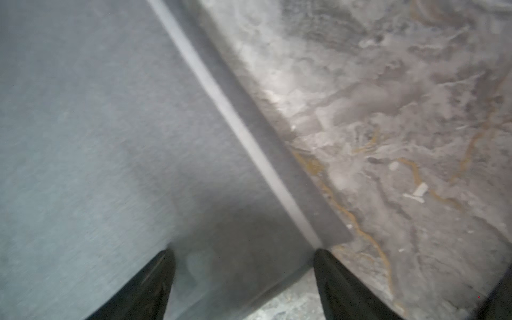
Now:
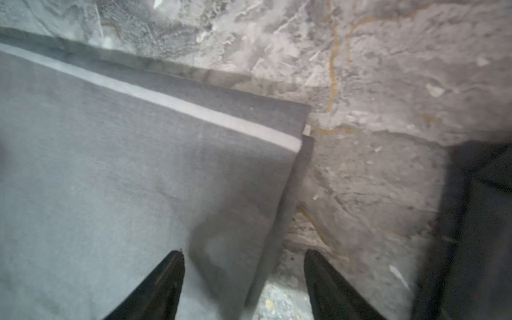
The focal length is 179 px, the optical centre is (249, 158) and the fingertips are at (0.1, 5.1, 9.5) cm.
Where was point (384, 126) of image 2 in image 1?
[484, 215]
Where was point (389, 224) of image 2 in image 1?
[449, 294]
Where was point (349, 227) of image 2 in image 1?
[417, 285]
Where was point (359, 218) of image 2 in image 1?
[428, 280]
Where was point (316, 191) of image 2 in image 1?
[404, 244]
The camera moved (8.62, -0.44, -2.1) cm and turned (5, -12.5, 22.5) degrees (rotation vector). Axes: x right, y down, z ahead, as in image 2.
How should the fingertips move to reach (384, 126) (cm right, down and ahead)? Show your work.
Match in image 1: (484, 215)
Lens distortion: small
With the camera's turn undone = (484, 215) rotated by (-5, 12.5, -22.5) degrees = (652, 112)
Disparity in x = 652 - 384 = 268 px
Pixels from centre = 652 - 249 = 403 px
Depth = (focal length * move right - pixels from centre * move ahead) / disparity = (179 * 8.62 - 403 * (-2.1)) / 268 = (1542.98 - (-846.3)) / 268 = 2389.28 / 268 = 8.9 cm
Right of the camera = (x - centre x) * depth / focal length = (384 - 249) * 8.9 / 179 = 6.7 cm
Down from the camera = (y - centre y) * depth / focal length = (126 - 158) * 8.9 / 179 = -1.6 cm
Offset = (right, down, depth) - fingertips = (6.7, -1.6, 8.9) - (0.1, 5.1, 9.5) = (6.6, -6.7, -0.6) cm
If I closed now, would that point be between the fingertips? no
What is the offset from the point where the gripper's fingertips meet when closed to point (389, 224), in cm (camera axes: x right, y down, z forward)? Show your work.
Match in image 1: (449, 294)
Lens distortion: small
With the camera's turn undone = (449, 294) rotated by (-5, 12.5, -22.5) degrees = (660, 241)
Disparity in x = 660 - 389 = 271 px
Pixels from centre = 660 - 249 = 411 px
Depth = (focal length * move right - pixels from centre * move ahead) / disparity = (179 * 8.62 - 411 * (-2.1)) / 271 = (1542.98 - (-863.1)) / 271 = 2406.08 / 271 = 8.9 cm
Right of the camera: about 7.0 cm
Down from the camera: about 3.0 cm
Offset = (right, down, depth) - fingertips = (7.0, 3.0, 8.9) - (0.1, 5.1, 9.5) = (6.9, -2.1, -0.6) cm
If I closed now, would that point be between the fingertips? no
